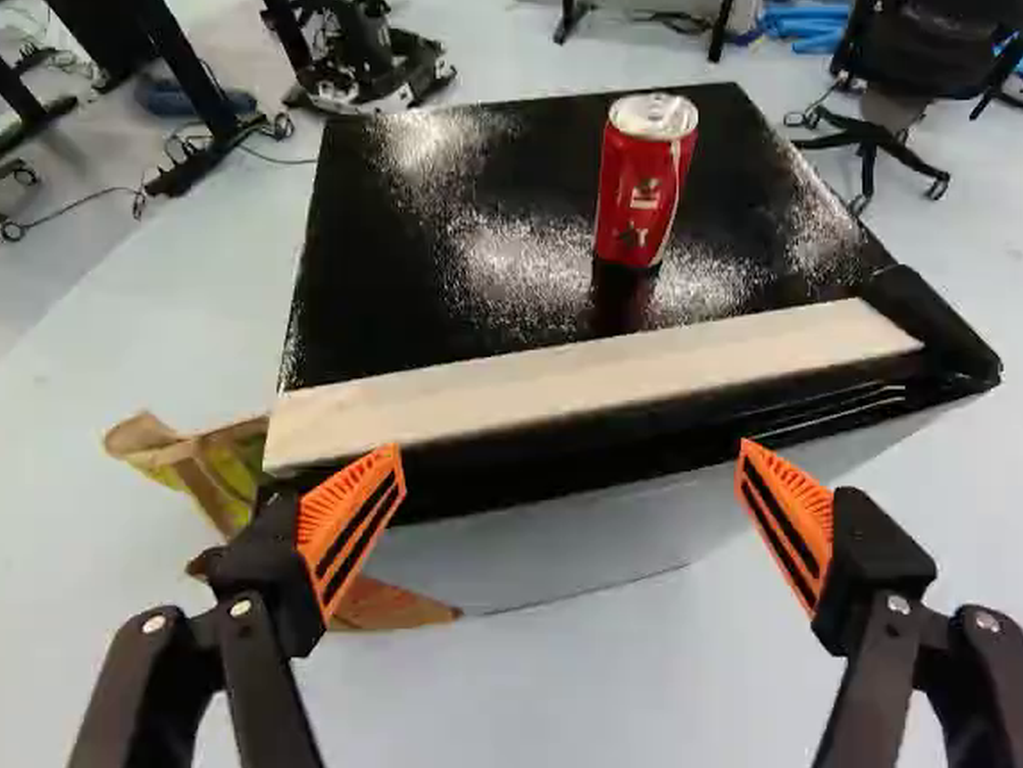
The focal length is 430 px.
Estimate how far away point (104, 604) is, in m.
0.883
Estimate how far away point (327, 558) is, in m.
0.128
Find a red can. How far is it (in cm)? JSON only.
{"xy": [652, 127], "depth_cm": 25.0}
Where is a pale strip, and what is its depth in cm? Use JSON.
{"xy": [522, 388], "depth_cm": 28.1}
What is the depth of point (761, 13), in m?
2.439
